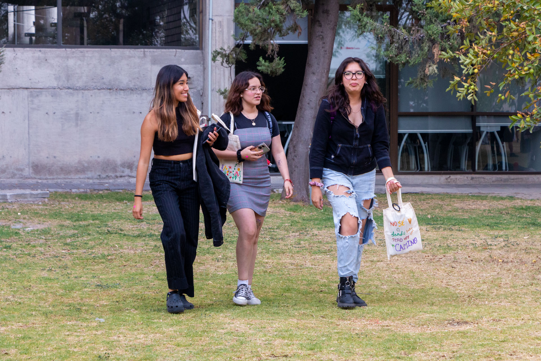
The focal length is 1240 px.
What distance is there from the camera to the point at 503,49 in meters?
11.5

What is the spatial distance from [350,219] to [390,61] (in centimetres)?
1394

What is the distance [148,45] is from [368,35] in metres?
4.96

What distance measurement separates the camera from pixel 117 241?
1445cm

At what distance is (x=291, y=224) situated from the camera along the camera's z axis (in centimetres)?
1716

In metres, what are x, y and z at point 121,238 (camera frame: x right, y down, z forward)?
(-1.78, 0.69, 14.79)

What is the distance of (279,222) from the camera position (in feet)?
57.1

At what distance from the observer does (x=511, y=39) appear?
1129cm

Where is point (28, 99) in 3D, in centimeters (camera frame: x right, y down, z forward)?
(-518, -173, 2653)

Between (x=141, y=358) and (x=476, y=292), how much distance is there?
13.1 ft

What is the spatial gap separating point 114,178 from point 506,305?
18.8 metres

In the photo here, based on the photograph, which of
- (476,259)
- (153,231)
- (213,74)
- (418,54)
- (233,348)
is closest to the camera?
(233,348)

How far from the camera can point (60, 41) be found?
87.9 ft

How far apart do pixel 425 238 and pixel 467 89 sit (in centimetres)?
393

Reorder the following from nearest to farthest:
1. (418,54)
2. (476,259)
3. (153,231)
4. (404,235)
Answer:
1. (404,235)
2. (476,259)
3. (153,231)
4. (418,54)

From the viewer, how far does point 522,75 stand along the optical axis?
10.8m

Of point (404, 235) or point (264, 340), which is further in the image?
point (404, 235)

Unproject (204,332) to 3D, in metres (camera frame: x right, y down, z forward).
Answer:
(-0.40, 0.94, 7.67)

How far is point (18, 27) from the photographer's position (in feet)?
87.6

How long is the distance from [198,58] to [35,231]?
41.0ft

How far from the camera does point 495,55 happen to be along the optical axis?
11711 mm

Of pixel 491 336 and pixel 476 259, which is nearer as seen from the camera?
pixel 491 336

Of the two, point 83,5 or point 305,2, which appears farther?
point 83,5
